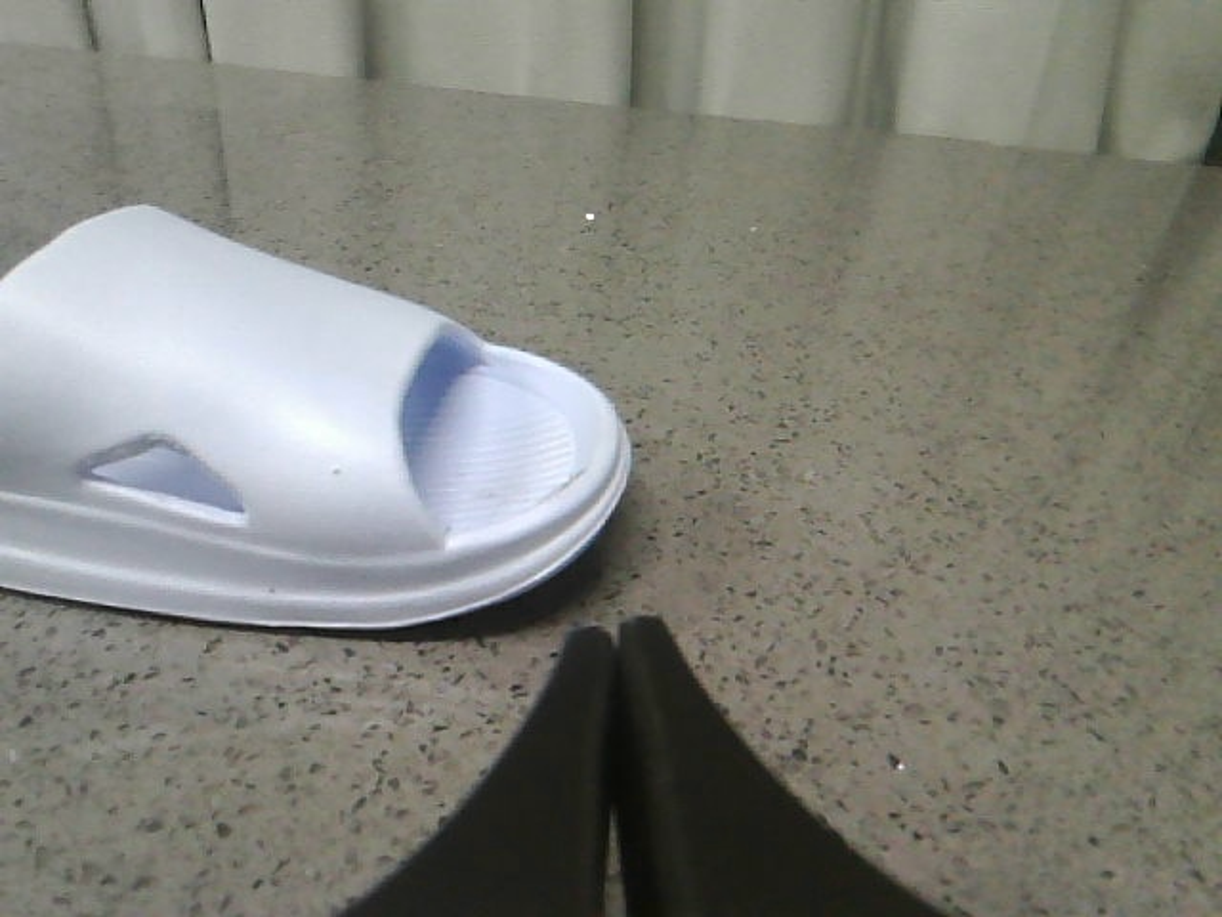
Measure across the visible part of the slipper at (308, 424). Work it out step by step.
Physical size: about 8.3 cm
Edge pixels: (279, 626), (330, 276)
Apparent size = sqrt((330 - 279)^2 + (626 - 276)^2) = 354 px
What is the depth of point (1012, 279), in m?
0.394
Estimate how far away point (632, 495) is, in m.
0.241
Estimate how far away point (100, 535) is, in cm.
18.6
